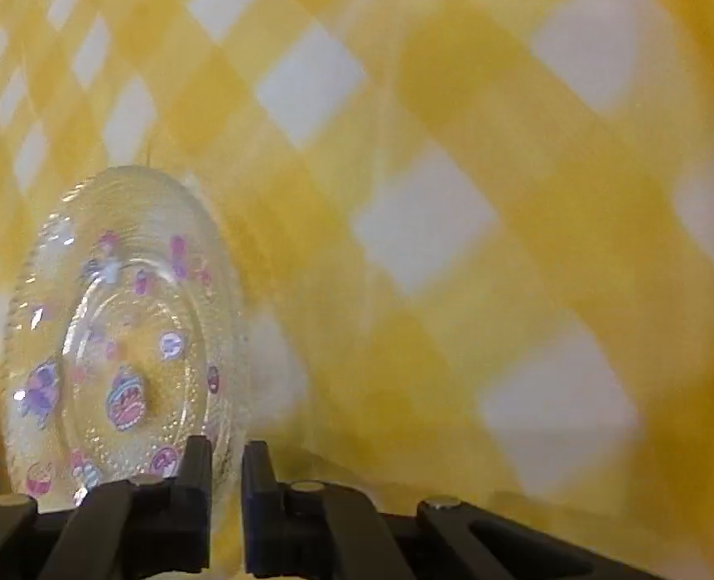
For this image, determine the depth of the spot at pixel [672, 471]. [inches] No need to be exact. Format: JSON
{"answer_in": 4}

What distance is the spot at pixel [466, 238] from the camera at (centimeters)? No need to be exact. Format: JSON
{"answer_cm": 15}

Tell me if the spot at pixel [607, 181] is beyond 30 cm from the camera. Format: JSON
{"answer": false}

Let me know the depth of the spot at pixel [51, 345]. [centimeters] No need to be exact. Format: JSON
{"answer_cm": 20}

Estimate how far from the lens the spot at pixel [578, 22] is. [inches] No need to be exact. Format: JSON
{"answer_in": 5}

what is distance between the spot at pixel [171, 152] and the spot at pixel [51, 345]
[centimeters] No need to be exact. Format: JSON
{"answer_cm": 8}

